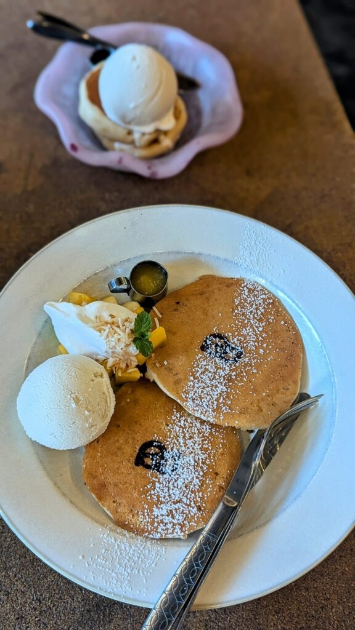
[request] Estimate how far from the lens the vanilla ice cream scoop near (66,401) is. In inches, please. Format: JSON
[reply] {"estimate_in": 16.4}
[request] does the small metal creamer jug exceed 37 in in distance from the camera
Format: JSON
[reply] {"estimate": false}
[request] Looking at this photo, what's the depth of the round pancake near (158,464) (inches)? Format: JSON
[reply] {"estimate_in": 17.1}
